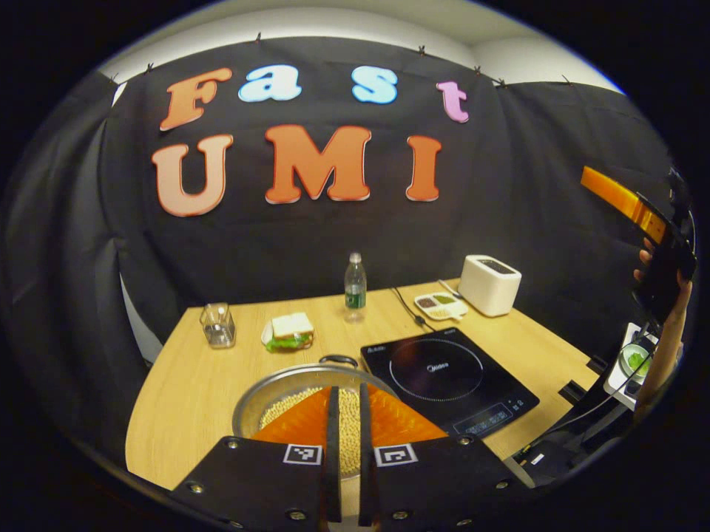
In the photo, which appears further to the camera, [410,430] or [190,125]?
[190,125]

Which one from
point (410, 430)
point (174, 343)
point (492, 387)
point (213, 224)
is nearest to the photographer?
point (410, 430)

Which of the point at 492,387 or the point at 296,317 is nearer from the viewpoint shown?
the point at 492,387

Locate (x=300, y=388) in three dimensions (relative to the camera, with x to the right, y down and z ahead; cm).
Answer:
(-10.1, 26.4, 38.6)

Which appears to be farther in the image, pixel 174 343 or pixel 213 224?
pixel 213 224

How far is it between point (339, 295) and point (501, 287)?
0.617m

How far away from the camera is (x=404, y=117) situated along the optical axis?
0.731m

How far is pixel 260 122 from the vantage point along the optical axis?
24.49 inches

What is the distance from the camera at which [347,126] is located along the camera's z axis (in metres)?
0.707

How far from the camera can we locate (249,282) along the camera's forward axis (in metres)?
0.891

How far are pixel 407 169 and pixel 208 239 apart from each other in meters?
0.824

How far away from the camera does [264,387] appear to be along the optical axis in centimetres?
35.0

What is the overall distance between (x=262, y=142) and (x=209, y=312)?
0.648 meters

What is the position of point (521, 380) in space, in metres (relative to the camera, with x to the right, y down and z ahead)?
(0.412, 0.312, 0.407)

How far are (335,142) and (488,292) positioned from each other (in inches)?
30.36

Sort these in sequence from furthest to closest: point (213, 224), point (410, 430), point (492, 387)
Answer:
1. point (213, 224)
2. point (492, 387)
3. point (410, 430)

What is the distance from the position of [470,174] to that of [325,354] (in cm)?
100.2

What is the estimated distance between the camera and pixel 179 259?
75.7 cm

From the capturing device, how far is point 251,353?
1.771 feet

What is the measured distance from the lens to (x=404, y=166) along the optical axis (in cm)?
82.8

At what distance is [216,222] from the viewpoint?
2.449 feet

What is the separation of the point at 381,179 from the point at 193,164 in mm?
701

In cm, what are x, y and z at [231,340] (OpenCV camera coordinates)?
(-33.8, 23.4, 55.5)
